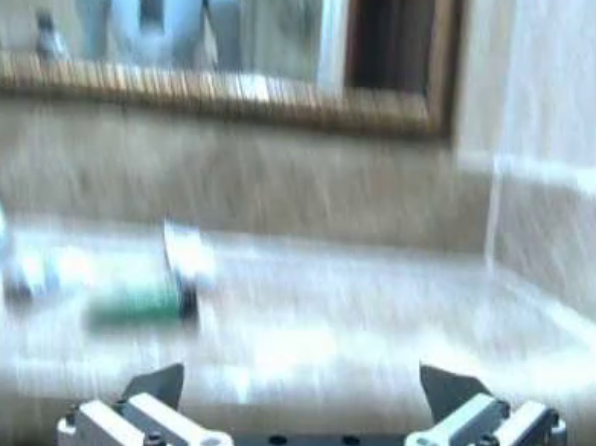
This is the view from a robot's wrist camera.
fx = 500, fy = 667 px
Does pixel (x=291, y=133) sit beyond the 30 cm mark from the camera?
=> yes
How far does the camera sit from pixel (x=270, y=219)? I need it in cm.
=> 73.9 cm
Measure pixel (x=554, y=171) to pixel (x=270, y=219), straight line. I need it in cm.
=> 38.9 cm
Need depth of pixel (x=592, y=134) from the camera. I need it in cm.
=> 60.2 cm
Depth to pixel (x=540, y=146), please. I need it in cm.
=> 70.3 cm
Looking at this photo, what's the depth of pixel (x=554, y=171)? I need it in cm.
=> 67.0 cm
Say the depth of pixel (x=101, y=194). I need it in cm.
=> 70.7 cm
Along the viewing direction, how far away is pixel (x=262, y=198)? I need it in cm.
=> 73.4 cm
